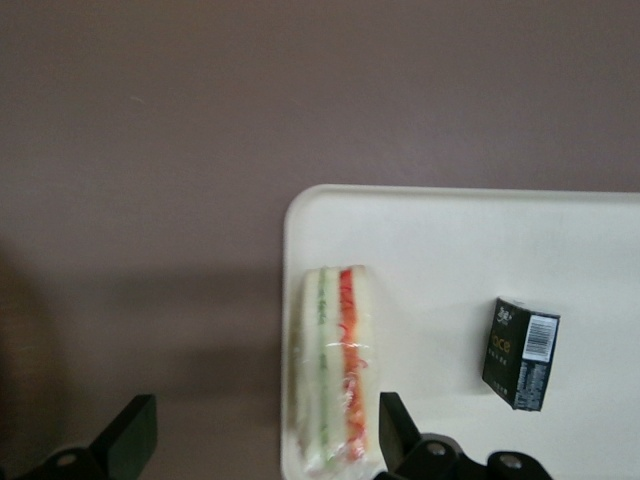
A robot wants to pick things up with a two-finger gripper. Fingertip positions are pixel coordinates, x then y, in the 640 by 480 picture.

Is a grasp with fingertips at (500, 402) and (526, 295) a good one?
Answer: Yes

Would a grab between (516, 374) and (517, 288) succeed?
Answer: No

